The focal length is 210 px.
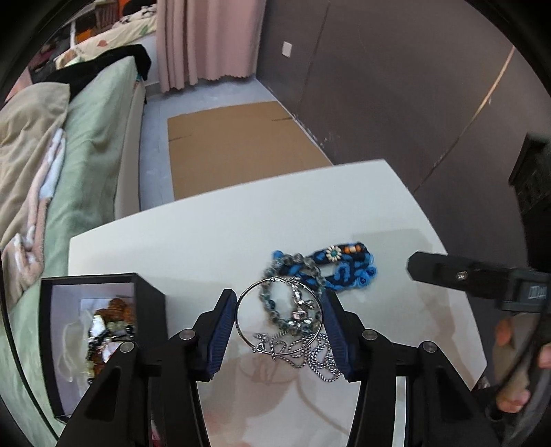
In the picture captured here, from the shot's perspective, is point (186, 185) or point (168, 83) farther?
point (168, 83)

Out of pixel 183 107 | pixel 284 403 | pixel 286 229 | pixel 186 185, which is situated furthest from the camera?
pixel 183 107

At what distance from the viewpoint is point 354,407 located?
13.3cm

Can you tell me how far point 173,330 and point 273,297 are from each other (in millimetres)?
89

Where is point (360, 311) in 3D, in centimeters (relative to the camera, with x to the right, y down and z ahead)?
(7.7, 6.7, 17.6)

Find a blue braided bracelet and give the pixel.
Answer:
(344, 268)

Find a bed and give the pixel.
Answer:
(96, 138)

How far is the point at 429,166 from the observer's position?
0.48m

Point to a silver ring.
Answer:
(241,311)

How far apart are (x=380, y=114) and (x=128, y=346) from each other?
31.48 inches

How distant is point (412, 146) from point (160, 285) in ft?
2.29

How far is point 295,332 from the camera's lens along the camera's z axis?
6.33 inches

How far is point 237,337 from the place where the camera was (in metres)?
0.15

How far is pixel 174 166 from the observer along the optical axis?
30.77 inches

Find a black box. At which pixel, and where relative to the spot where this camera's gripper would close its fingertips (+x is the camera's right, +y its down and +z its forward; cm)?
(152, 309), offset (-8.5, 1.4, -1.0)

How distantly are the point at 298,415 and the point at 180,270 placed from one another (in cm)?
15.9

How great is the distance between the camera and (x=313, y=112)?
0.89m

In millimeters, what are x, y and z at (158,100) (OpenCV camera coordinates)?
(-792, -930, 1030)

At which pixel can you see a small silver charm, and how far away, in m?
(300, 308), 0.169 m

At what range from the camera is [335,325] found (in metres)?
0.09

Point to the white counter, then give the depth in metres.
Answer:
(207,241), 0.186 metres

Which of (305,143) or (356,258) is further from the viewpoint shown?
(305,143)

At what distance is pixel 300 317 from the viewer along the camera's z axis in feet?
0.54
